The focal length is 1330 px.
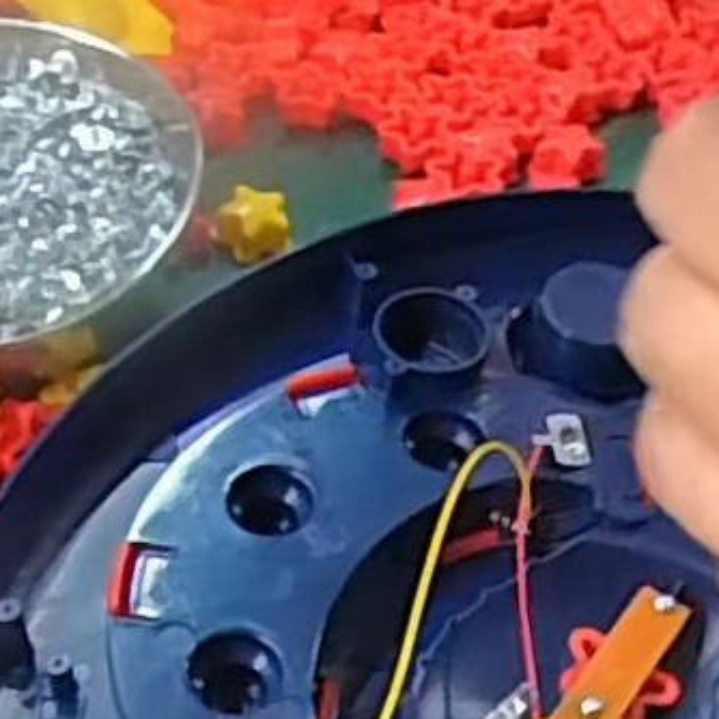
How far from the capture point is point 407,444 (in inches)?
13.73

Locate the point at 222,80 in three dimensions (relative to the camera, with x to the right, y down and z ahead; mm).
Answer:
(-49, -97, 478)

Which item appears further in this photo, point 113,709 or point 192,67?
point 192,67

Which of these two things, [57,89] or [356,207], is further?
[356,207]

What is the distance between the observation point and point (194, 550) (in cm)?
31.5

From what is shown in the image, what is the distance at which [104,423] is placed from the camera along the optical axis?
1.084 feet

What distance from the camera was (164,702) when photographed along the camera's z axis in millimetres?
289

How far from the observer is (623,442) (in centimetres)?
35.7

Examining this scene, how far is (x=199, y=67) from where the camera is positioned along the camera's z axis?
0.480 meters

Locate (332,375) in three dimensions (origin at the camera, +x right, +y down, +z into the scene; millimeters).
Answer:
(-7, 4, 357)

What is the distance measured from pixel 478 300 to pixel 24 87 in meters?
0.156

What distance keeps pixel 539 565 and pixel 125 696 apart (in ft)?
0.359

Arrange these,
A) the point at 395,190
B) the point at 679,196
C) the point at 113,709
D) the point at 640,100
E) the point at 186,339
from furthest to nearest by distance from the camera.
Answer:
1. the point at 640,100
2. the point at 395,190
3. the point at 186,339
4. the point at 113,709
5. the point at 679,196

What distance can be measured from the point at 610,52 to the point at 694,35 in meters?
0.037

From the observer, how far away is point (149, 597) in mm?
306

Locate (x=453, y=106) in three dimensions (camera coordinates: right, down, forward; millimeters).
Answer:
(32, -87, 481)

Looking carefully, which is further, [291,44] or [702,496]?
[291,44]

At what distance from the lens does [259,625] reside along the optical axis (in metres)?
0.303

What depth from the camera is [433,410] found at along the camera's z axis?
355mm

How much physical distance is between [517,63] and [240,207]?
0.128m

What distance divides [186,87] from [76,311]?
6.21 inches

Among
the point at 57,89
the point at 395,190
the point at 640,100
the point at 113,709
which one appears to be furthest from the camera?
the point at 640,100

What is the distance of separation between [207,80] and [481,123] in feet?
0.316
